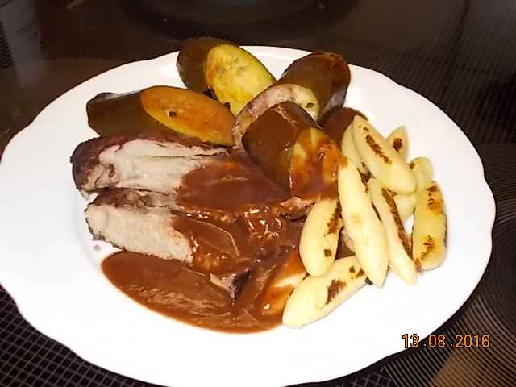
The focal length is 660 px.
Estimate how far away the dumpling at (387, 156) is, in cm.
34.5
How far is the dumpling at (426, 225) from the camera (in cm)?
32.1
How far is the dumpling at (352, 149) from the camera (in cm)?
36.5
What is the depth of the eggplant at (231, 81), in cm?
40.8
